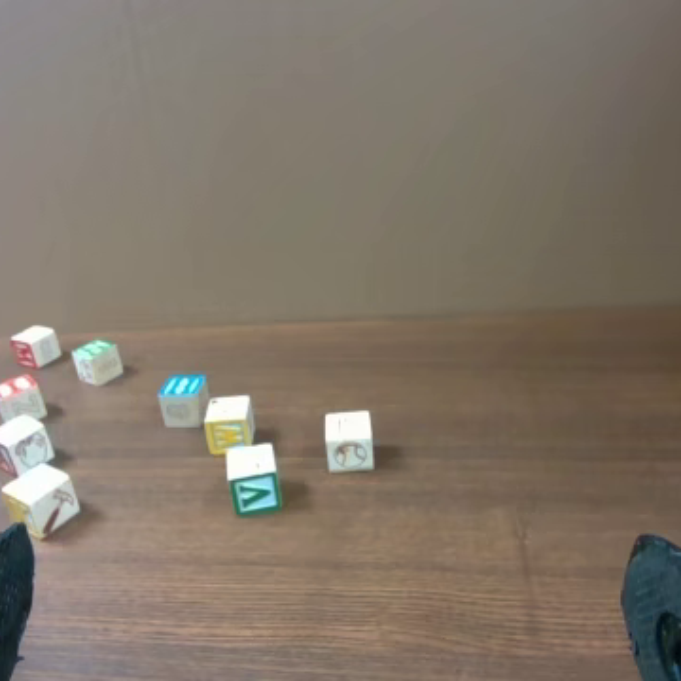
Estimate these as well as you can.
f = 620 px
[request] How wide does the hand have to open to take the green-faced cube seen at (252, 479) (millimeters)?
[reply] 28mm
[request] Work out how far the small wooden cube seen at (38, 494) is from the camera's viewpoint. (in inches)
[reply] 14.5in
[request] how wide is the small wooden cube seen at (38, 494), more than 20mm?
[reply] yes
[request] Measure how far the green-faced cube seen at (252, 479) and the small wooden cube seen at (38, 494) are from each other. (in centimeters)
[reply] 12.9cm
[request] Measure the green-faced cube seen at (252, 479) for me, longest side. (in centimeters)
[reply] 4.1cm
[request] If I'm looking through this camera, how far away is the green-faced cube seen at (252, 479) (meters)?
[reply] 0.369m
